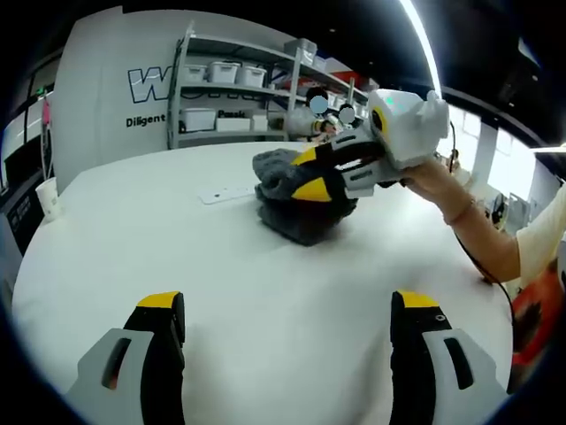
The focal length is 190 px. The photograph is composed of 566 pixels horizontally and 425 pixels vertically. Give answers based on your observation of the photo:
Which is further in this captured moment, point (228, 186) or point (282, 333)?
point (228, 186)

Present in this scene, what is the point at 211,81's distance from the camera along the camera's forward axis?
1.518 m

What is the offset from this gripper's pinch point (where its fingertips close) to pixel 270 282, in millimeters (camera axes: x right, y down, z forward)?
(-14, 22, 58)

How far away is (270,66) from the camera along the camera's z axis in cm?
232.8

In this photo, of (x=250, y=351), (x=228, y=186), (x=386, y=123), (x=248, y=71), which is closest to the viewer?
(x=250, y=351)

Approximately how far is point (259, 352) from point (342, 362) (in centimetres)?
6.7

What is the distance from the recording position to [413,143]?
5.42 inches

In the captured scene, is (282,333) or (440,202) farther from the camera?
(440,202)

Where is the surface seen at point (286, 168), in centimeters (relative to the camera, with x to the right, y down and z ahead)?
(0.0, -5.5, 23.4)

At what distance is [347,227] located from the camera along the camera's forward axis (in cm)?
29.6

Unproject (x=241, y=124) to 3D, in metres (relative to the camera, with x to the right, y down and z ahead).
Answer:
(-0.575, -1.129, 2.174)

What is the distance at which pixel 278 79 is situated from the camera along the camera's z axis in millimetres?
2561

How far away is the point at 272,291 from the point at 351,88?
3.886m

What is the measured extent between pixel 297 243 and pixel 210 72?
2.138 meters

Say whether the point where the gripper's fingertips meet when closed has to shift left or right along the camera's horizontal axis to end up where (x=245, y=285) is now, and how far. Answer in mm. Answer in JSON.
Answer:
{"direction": "left", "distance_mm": 39}

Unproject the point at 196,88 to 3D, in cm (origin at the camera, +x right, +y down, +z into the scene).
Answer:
(-110.1, -151.1, 173.6)

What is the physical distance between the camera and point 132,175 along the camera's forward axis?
401 mm

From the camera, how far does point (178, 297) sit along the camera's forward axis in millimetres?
91

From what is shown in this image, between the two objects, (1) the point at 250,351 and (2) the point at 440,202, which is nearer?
(1) the point at 250,351

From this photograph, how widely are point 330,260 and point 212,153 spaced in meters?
0.635

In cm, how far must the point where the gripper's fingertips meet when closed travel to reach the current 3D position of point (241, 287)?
6.7

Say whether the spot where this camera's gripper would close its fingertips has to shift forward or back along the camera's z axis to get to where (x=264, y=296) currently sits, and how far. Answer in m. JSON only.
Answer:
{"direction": "forward", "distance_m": 0.042}

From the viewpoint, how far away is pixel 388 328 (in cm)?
13.6

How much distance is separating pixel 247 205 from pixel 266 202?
0.061 m

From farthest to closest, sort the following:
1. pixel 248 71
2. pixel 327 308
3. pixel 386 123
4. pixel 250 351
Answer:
pixel 248 71 → pixel 327 308 → pixel 386 123 → pixel 250 351

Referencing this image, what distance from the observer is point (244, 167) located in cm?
53.1

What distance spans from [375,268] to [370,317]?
3.06 inches
